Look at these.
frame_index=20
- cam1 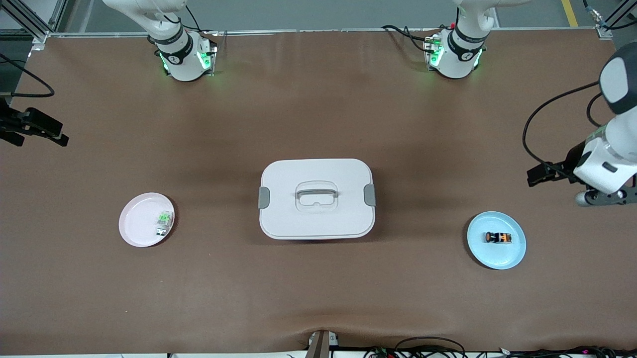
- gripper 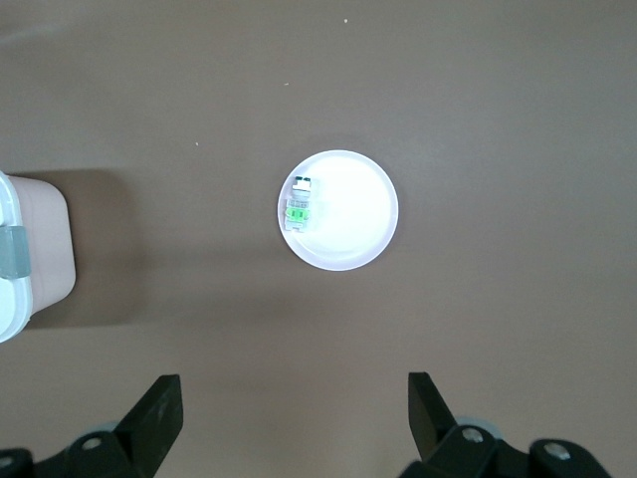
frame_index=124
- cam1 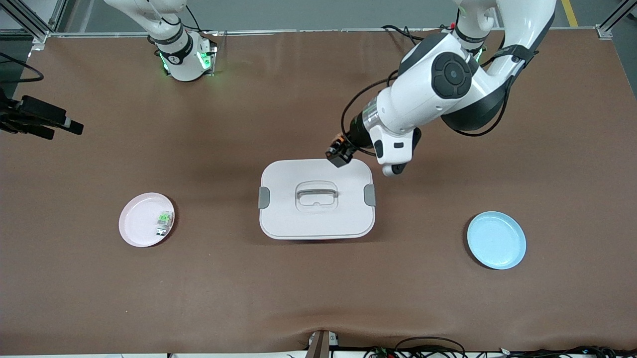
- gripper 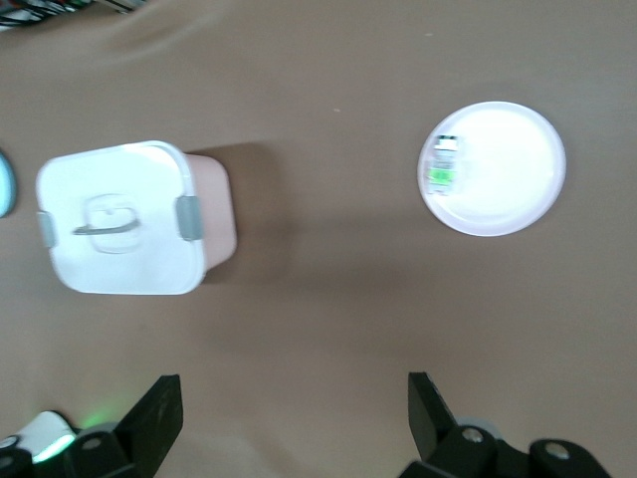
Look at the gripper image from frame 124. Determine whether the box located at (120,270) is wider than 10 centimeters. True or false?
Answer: true
